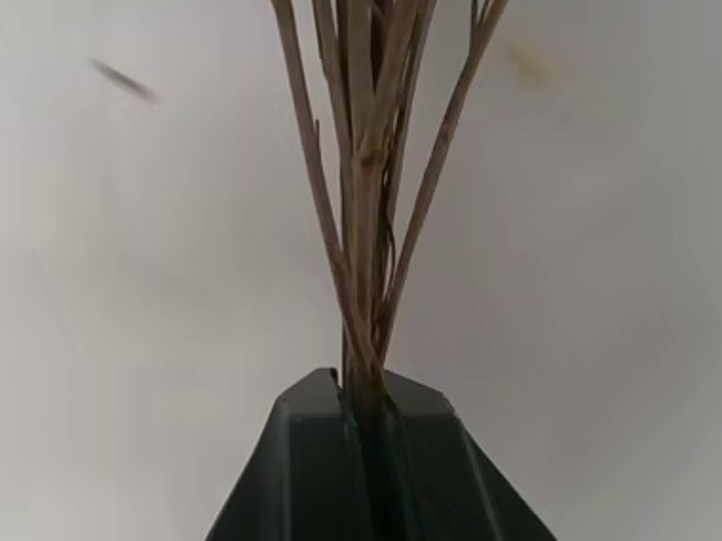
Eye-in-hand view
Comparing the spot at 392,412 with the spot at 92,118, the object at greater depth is the spot at 92,118.
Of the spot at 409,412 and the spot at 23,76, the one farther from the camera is the spot at 23,76.
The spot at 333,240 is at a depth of 10 centimeters.
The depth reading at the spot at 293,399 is 9 centimeters.
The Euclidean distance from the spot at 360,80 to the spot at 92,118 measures 9 centimeters.
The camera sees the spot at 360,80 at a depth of 8 centimeters.
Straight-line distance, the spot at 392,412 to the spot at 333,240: 3 centimeters.
